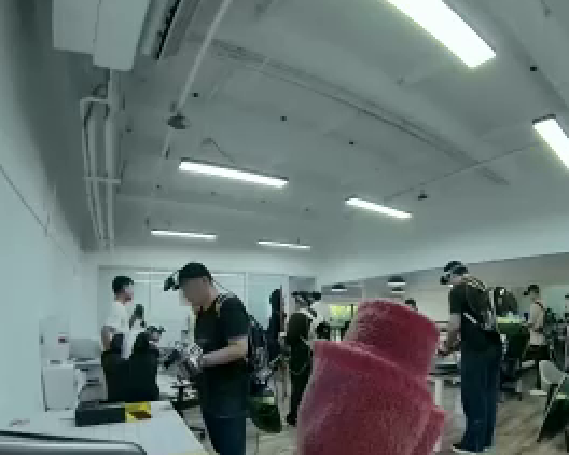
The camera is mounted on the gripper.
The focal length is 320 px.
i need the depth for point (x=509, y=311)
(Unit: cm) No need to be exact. 227 centimeters
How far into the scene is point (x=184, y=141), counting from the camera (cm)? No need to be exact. 447 centimeters
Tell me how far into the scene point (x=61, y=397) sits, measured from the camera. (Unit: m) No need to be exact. 2.48 meters
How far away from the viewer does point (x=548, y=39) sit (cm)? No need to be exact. 197 centimeters
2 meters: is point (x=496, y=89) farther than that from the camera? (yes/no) yes
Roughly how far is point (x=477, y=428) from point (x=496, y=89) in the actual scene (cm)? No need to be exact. 323 centimeters
